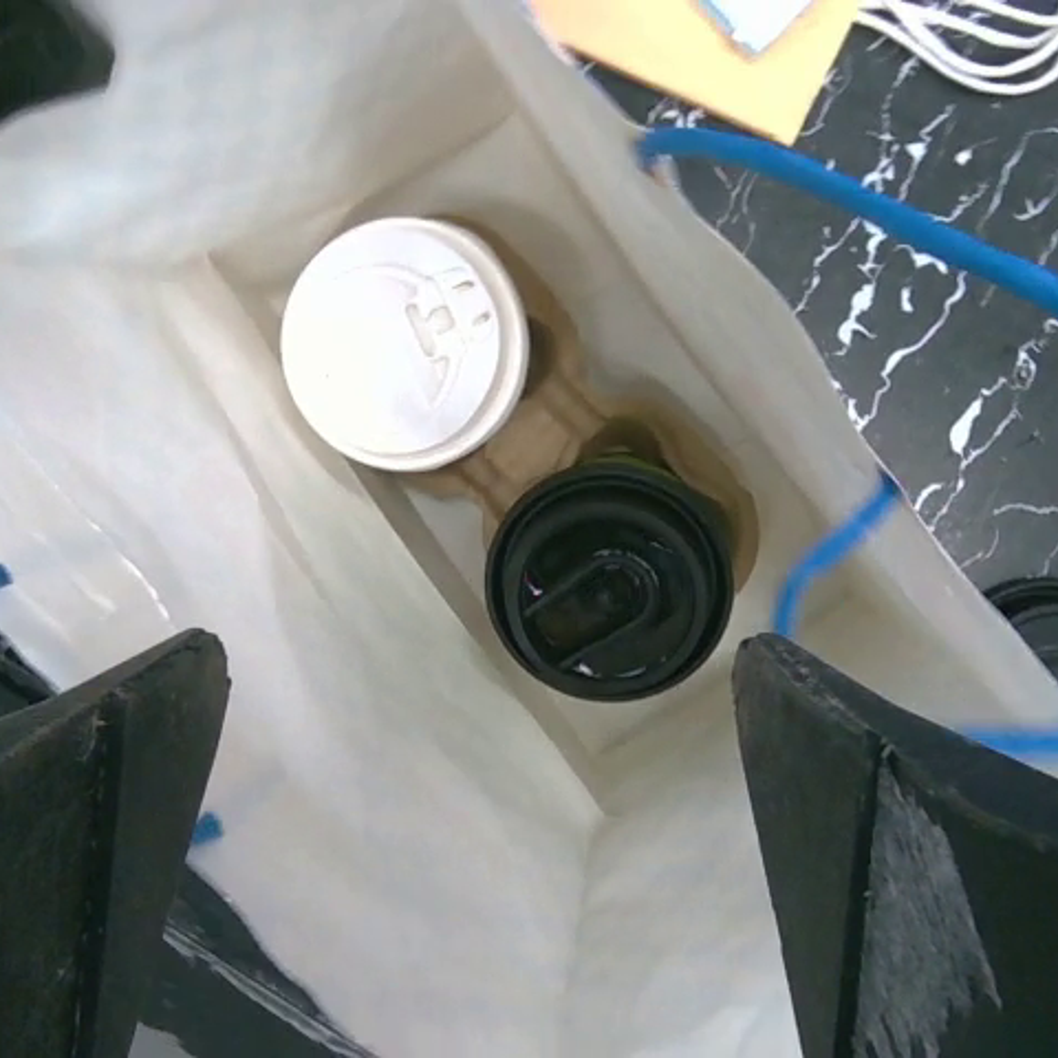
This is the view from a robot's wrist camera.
[request] Does the white-lidded cup at (x=402, y=314) fit in 200 millimeters of space side to side?
[reply] Yes
[request] Would you mind estimating how wide the black lid at (x=609, y=589) is? Answer in mm. A rough figure will do.
[reply] It's about 86 millimeters across.
